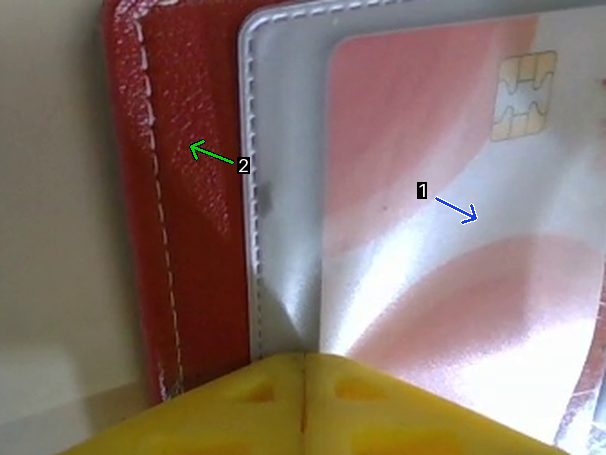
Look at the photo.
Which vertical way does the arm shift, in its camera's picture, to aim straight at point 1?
Up.

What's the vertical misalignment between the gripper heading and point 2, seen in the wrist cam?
Up 3.8 cm.

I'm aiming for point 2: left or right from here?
Left.

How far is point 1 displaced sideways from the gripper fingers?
Right 2.3 cm.

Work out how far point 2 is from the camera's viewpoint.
Roughly 7.4 cm.

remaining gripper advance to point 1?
Roughly 1.2 cm.

